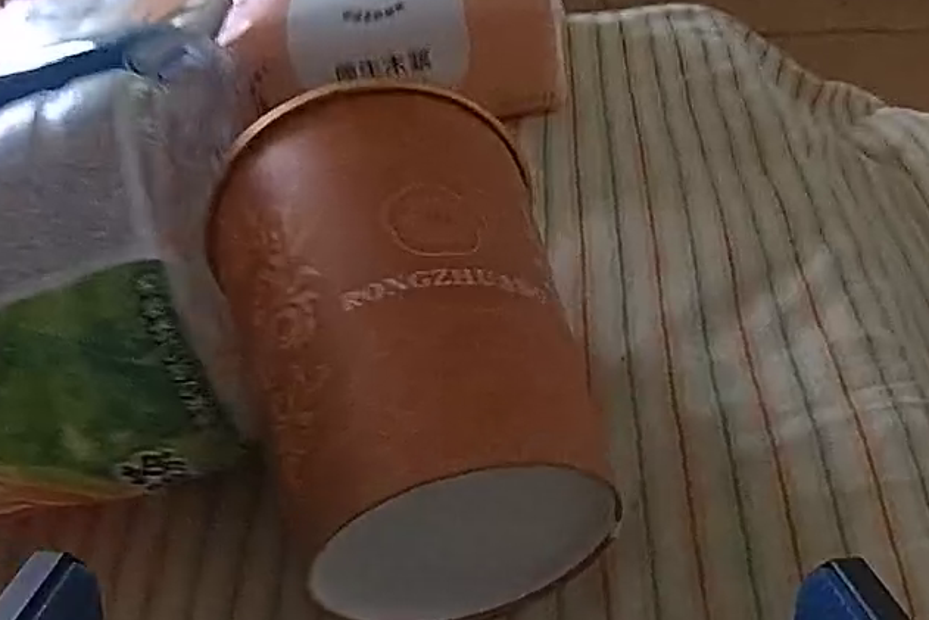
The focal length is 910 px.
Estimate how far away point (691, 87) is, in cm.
28.7
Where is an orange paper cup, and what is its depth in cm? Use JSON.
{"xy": [379, 259], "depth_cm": 14.9}
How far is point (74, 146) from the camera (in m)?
0.15
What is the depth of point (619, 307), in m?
0.22
